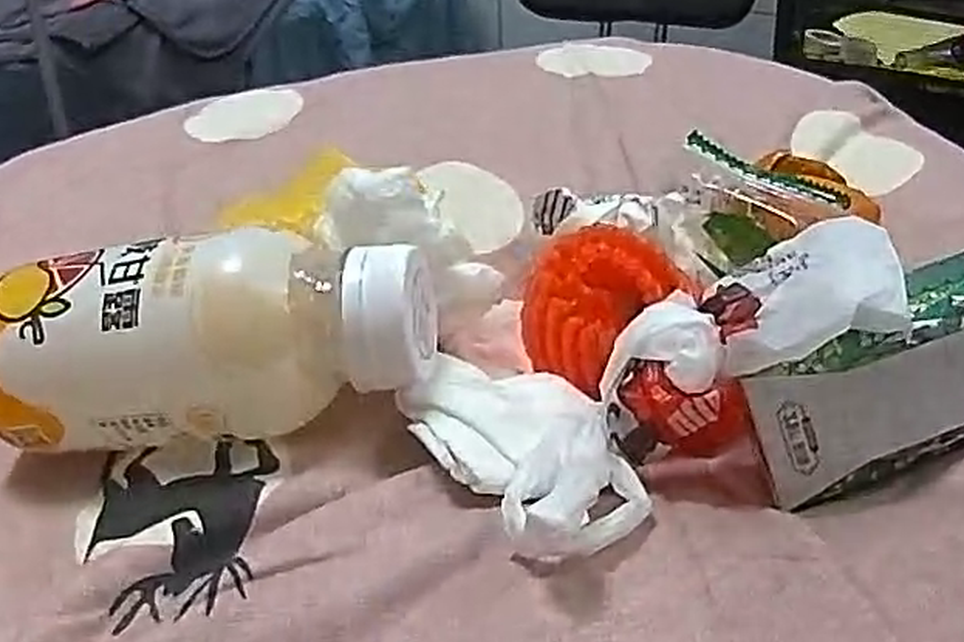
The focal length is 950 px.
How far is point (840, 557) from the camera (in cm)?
22.3
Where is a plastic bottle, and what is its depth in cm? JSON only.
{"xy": [228, 334], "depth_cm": 24.0}
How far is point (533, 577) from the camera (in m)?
0.22
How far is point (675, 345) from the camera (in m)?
0.25
